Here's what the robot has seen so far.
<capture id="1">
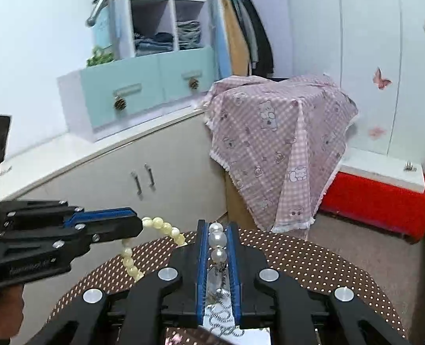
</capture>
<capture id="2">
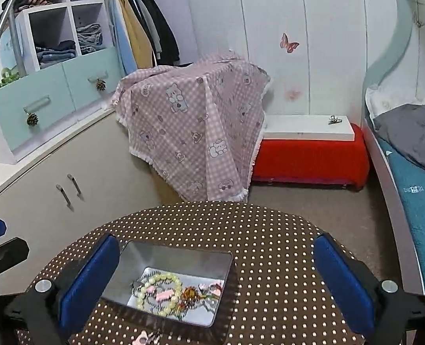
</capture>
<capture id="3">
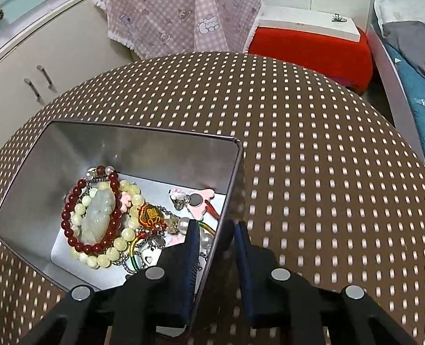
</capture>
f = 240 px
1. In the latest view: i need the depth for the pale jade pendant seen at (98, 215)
approximately 160mm
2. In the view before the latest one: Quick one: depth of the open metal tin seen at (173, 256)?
approximately 291mm
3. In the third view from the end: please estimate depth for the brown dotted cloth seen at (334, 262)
approximately 359mm
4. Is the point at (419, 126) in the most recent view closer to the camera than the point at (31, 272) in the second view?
yes
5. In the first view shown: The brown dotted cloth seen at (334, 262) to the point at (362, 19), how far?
approximately 1423mm
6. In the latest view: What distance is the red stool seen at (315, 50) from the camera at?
approximately 1052mm
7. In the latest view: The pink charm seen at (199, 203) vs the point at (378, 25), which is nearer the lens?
the pink charm seen at (199, 203)
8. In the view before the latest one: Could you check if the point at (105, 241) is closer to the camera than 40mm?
no
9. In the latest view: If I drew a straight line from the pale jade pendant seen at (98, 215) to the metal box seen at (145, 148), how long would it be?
approximately 64mm
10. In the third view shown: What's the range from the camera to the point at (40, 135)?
approximately 140mm
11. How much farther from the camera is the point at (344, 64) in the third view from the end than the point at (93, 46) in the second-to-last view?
238mm
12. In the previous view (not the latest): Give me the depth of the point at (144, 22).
approximately 1168mm
